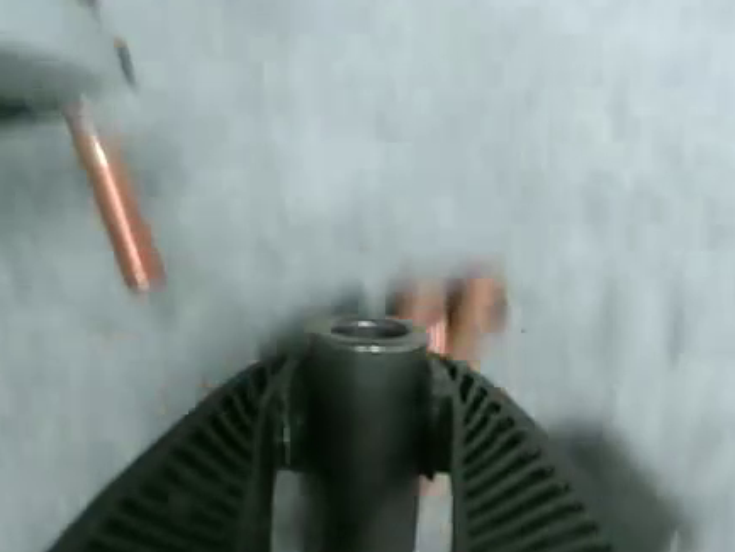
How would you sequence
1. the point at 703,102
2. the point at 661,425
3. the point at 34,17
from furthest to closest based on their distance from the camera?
1. the point at 703,102
2. the point at 661,425
3. the point at 34,17

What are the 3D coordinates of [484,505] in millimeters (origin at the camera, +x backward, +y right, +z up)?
(-93, 14, -27)

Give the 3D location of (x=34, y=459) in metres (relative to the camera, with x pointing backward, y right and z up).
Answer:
(-0.203, -0.084, -0.046)

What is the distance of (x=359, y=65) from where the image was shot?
0.991 ft

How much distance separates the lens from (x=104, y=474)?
200 millimetres

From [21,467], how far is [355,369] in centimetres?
12.7

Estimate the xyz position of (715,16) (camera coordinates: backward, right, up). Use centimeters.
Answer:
(-31.8, 15.0, 11.2)

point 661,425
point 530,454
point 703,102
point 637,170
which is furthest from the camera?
point 703,102

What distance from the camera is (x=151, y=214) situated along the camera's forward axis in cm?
25.4

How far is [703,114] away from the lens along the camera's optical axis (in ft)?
0.917

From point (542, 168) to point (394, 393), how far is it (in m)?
0.168

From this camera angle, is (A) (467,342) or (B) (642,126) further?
(B) (642,126)

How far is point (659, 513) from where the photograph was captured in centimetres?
17.8

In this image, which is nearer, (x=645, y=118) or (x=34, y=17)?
(x=34, y=17)

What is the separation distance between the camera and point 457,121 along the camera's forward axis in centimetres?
28.0

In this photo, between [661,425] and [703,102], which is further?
[703,102]

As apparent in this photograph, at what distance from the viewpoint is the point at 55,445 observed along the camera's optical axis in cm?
20.5

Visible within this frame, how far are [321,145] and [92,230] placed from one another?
8.2 centimetres

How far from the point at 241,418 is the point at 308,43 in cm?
23.4

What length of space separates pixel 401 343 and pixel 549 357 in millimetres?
111

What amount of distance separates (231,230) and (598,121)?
139 millimetres

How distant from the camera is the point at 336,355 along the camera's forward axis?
11.5 centimetres

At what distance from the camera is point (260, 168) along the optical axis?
266mm
